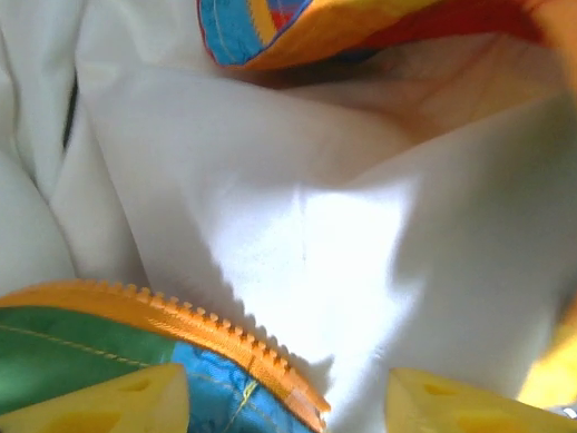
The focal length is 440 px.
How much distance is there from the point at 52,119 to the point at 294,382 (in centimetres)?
11.7

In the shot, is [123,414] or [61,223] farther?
[61,223]

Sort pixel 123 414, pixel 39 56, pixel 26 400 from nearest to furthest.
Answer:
pixel 123 414, pixel 26 400, pixel 39 56

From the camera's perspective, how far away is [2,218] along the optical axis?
0.460ft

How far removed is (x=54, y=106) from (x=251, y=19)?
86 millimetres

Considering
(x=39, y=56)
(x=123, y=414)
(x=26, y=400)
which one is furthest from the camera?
(x=39, y=56)

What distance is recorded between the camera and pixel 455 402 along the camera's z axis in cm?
7.4

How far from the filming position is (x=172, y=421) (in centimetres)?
8.2

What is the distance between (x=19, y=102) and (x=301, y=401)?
137 millimetres

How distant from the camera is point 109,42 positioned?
0.157 metres

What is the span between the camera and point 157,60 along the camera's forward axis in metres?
0.162

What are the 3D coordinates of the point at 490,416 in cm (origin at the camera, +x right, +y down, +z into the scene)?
(3.4, 3.3, 7.1)

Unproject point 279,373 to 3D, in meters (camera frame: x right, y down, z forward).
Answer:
(-0.002, 0.040, 0.109)

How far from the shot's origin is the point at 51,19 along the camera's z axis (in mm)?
147

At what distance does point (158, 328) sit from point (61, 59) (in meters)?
0.102

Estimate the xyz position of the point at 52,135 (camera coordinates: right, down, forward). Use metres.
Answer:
(-0.080, -0.028, 0.148)

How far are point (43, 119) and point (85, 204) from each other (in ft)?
0.106

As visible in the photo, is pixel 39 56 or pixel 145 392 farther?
pixel 39 56

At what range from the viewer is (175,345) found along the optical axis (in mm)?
107

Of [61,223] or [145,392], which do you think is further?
[61,223]

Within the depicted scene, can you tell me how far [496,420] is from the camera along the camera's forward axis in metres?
0.072

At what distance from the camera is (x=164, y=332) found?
10.8 centimetres
